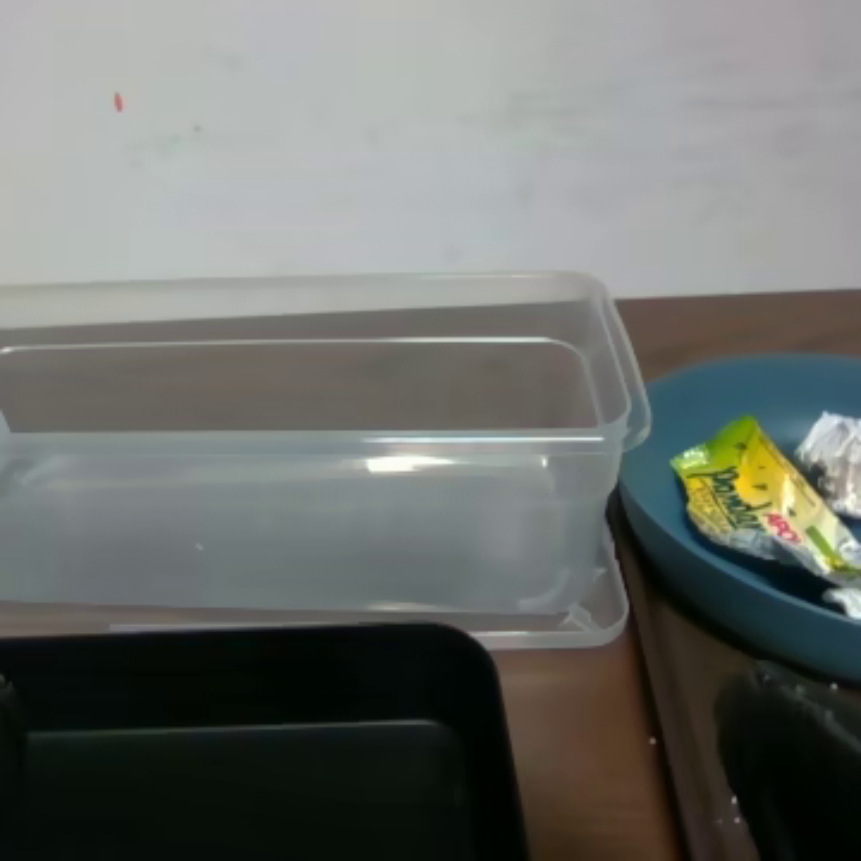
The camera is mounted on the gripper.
How far forward along the gripper's pointing direction does the tub at <240, 455> sit relative to the gripper's fingertips (centimeters)?
Answer: about 17 cm
How far do I shift left or right to line up with the tub at <240, 455> (centimeters)?
Answer: left 4 cm
